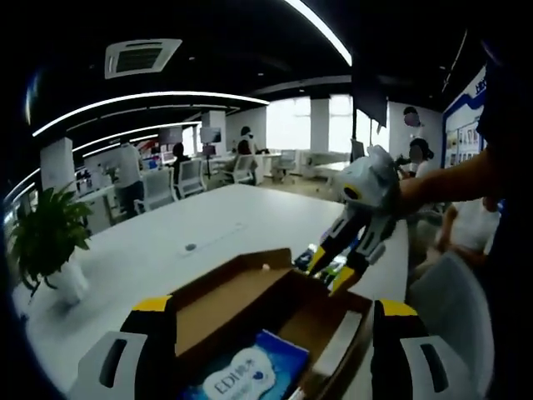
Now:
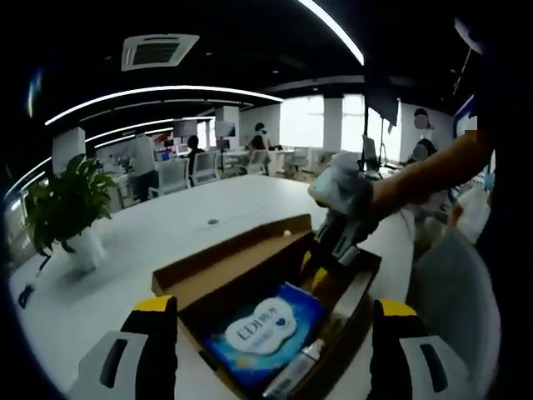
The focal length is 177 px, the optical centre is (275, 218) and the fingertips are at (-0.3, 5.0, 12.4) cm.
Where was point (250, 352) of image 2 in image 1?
out of view
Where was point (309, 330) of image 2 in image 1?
[289, 382]
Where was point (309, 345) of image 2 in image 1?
[288, 397]
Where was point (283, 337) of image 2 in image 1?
[261, 391]
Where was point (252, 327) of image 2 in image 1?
[229, 381]
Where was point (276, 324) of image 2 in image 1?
[254, 378]
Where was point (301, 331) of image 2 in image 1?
[281, 383]
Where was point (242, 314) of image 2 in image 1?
[219, 366]
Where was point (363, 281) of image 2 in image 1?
[352, 324]
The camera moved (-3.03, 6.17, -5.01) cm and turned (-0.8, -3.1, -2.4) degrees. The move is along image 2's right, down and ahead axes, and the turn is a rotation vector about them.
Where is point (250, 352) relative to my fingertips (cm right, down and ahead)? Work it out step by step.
Match in image 1: out of view, so can't triangulate
Depth ≈ 17.6 cm
Right of the camera ≈ -3.2 cm
Down from the camera ≈ 17.1 cm
Offset = (right, down, depth) − fingertips = (-3.2, 17.1, 17.6) − (-0.3, 5.0, 12.4) = (-2.9, 12.1, 5.2) cm
Is that point where the fingertips would close? no
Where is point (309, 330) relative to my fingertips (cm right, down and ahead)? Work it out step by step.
Match in image 1: (289, 382)
Lens distortion: too large to triangulate
Depth ≈ 21.7 cm
Right of the camera ≈ 4.9 cm
Down from the camera ≈ 16.2 cm
Offset = (right, down, depth) − fingertips = (4.9, 16.2, 21.7) − (-0.3, 5.0, 12.4) = (5.2, 11.2, 9.3) cm
Is that point where the fingertips would close? no
